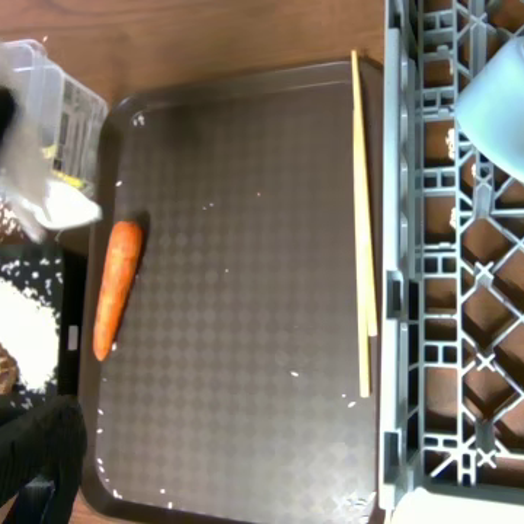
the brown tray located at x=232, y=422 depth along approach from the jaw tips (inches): 10
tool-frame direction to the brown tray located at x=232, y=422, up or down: down
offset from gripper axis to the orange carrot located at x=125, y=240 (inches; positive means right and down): [-7, 4]
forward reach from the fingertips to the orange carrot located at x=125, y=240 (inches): 13
